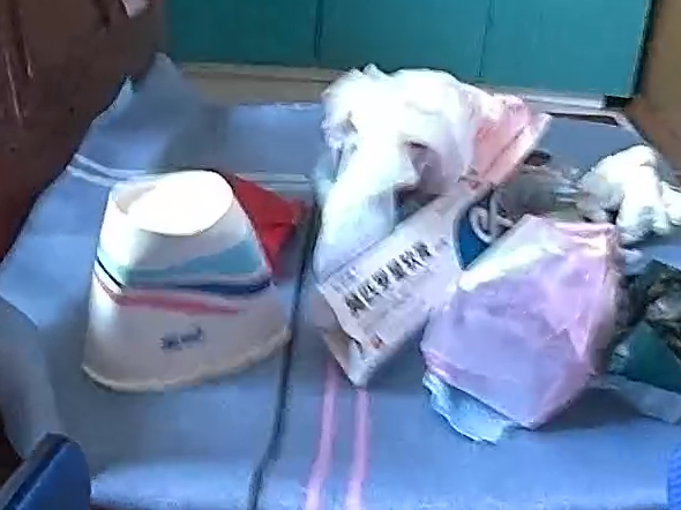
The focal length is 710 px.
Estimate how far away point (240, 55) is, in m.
1.734
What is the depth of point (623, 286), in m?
0.309
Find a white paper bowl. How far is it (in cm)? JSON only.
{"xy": [188, 304], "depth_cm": 28.7}
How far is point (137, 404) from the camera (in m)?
0.288
